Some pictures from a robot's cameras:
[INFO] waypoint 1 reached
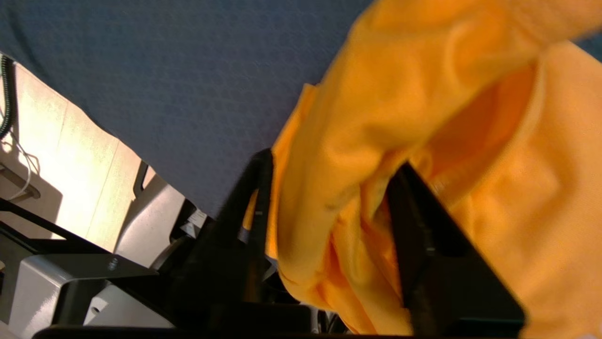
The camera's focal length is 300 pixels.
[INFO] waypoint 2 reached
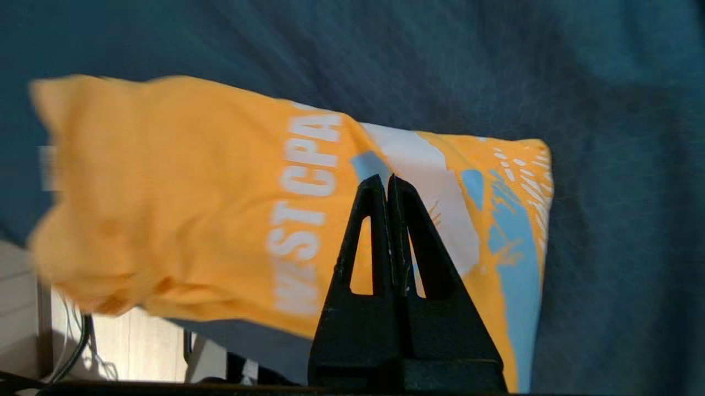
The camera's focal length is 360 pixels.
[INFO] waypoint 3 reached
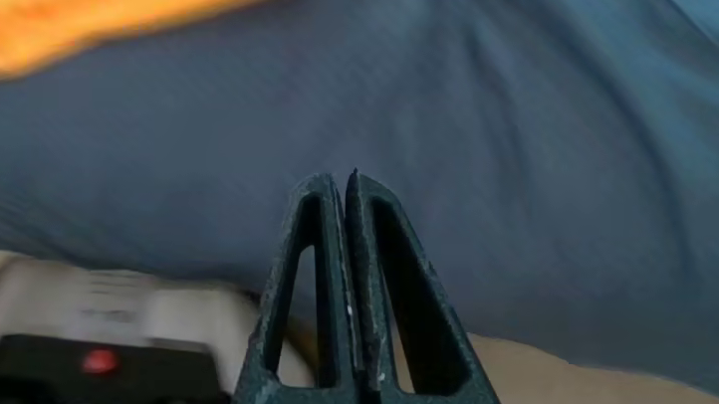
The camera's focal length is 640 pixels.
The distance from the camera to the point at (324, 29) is 35.5 cm.
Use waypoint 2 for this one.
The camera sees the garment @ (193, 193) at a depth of 18.8 cm.
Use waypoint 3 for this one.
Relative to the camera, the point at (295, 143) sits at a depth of 34.4 cm.
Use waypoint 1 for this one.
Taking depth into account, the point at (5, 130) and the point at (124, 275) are 118.7 cm apart.
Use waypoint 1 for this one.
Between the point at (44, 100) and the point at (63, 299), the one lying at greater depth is the point at (44, 100).
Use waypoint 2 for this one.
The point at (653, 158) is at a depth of 18.7 cm.
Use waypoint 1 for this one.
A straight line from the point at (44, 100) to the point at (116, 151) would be 31.7 cm long.
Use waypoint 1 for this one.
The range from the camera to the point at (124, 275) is 36.5 cm.
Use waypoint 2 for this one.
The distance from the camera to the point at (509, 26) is 20.1 cm.
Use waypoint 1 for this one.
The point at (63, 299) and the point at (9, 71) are 114.3 cm apart.
